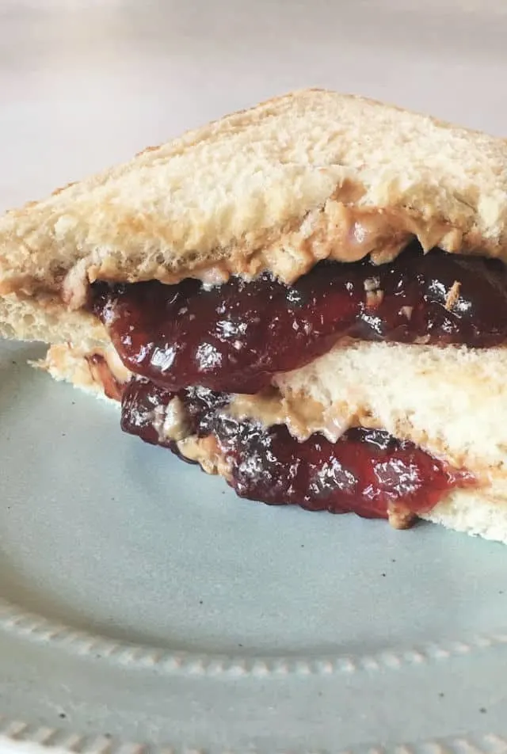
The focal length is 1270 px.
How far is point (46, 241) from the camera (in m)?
0.252
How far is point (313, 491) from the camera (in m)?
0.267
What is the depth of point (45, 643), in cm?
22.7
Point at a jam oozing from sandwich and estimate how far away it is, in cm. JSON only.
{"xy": [305, 463], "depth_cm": 26.9}
